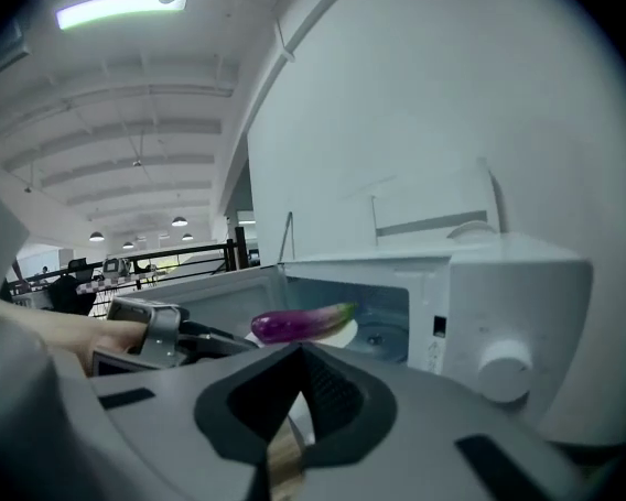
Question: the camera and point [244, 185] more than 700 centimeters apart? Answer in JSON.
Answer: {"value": false}

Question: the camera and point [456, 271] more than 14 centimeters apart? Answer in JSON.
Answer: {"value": false}

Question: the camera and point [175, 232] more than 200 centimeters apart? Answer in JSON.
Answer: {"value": true}

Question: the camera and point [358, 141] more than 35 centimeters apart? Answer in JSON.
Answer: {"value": true}

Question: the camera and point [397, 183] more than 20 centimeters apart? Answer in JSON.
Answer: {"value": true}

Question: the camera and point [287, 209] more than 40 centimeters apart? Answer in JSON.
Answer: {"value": true}

